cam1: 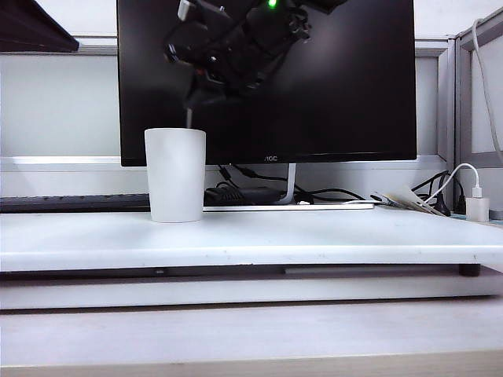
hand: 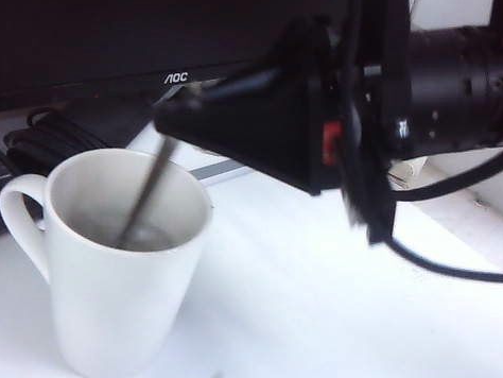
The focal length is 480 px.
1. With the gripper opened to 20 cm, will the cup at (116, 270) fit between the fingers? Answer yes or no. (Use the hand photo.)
Yes.
